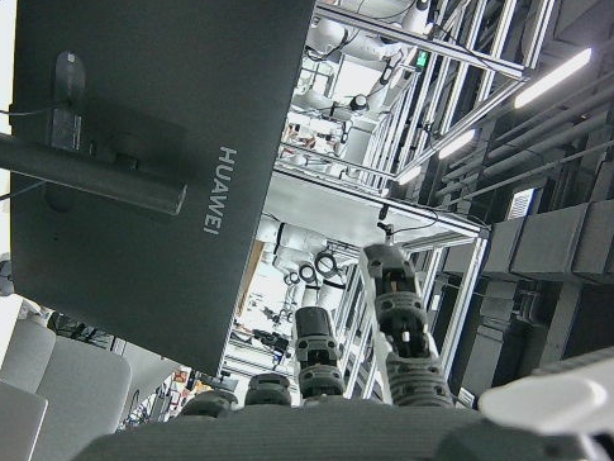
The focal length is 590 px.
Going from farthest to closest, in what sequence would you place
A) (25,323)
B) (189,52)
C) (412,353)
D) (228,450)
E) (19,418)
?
(25,323)
(19,418)
(189,52)
(412,353)
(228,450)

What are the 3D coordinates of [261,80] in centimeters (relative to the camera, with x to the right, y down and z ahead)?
(-4.6, -15.1, 59.8)

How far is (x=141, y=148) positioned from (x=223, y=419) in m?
0.600

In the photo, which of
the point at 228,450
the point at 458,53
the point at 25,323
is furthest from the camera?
the point at 458,53

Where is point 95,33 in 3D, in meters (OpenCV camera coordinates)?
(-0.222, -0.207, 0.617)

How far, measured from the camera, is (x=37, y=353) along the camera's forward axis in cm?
163.2

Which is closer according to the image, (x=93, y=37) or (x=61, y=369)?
(x=93, y=37)

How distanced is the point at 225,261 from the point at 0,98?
425 mm

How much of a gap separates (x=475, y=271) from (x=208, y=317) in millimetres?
1621

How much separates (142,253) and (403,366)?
0.584m

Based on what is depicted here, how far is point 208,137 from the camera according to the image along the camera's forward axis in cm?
63.1

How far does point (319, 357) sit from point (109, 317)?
0.603 metres

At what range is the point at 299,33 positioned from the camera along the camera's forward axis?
576 millimetres

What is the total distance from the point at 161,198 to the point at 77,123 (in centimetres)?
15.7

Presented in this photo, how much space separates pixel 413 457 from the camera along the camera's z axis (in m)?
0.081

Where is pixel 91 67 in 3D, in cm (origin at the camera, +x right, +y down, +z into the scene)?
(-23.3, -17.6, 63.3)

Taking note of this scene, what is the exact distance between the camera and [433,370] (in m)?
0.172

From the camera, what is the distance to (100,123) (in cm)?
65.5

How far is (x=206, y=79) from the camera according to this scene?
0.608 meters

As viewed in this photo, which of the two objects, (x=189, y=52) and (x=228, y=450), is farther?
(x=189, y=52)

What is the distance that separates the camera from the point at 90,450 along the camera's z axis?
0.274 ft

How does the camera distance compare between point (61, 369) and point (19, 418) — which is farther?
point (61, 369)

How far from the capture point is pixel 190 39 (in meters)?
0.597
